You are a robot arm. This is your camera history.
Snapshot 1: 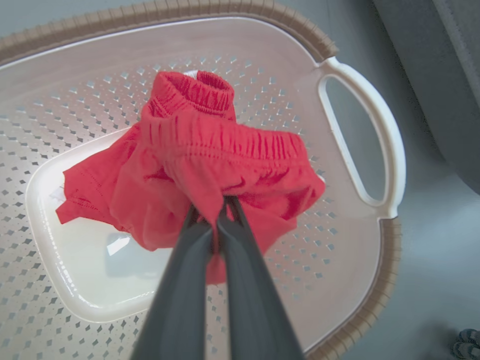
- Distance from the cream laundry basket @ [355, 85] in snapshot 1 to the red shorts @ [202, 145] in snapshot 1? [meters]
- 0.119 m
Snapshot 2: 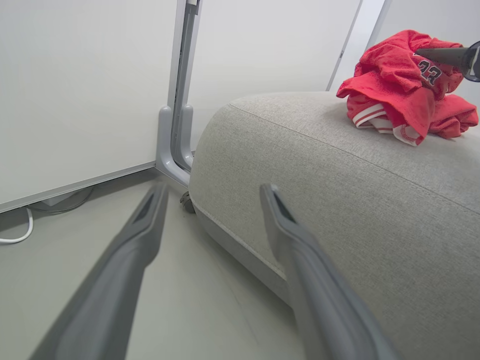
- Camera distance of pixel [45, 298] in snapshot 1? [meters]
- 0.203 m
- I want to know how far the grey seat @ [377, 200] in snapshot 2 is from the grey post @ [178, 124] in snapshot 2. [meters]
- 0.566 m
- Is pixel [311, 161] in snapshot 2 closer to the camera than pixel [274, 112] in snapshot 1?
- no
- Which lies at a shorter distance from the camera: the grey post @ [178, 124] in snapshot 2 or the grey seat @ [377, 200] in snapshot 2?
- the grey seat
